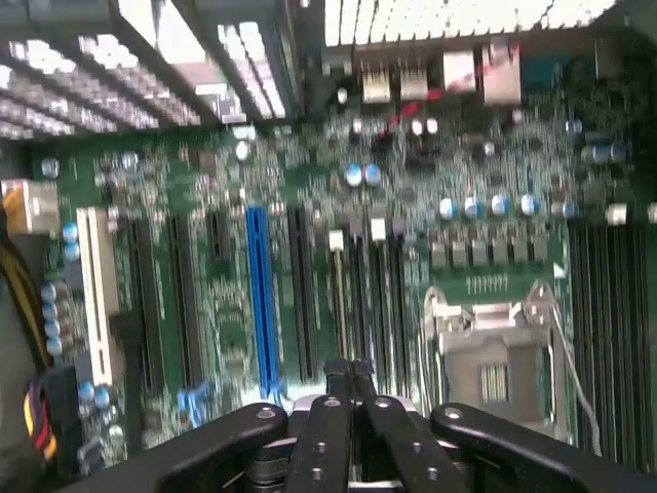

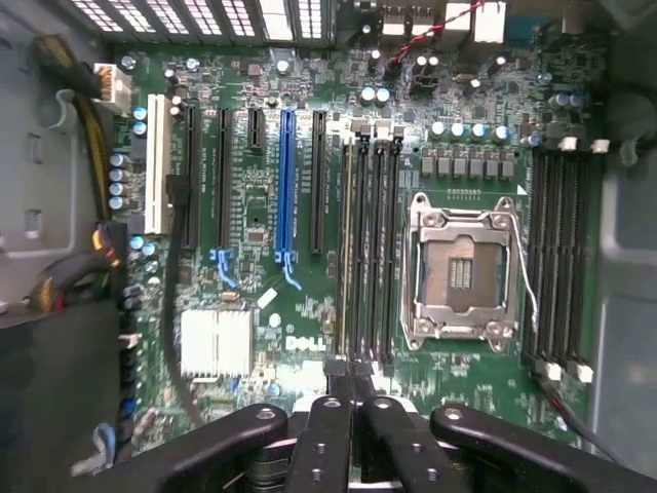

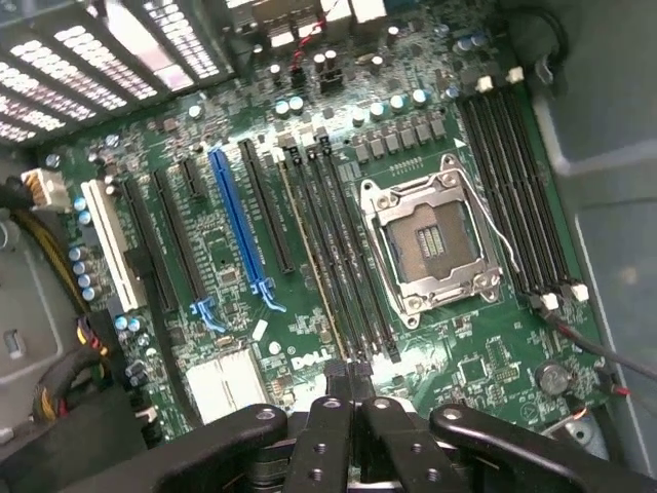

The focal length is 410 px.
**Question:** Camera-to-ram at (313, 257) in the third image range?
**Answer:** 0.267 m

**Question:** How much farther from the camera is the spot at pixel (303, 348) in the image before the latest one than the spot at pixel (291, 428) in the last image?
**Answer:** 0.165 m

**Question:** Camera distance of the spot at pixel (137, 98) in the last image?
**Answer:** 0.249 m

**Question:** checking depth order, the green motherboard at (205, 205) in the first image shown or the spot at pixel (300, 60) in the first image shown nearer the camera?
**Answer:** the spot at pixel (300, 60) in the first image shown

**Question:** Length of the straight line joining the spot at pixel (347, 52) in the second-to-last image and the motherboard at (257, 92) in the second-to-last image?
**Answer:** 0.064 m

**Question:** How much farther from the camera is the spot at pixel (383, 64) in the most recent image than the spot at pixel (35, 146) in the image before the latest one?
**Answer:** 0.058 m

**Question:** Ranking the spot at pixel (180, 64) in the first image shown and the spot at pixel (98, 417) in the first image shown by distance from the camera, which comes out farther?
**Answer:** the spot at pixel (98, 417) in the first image shown

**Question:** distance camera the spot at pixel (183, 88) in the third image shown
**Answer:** 0.259 m

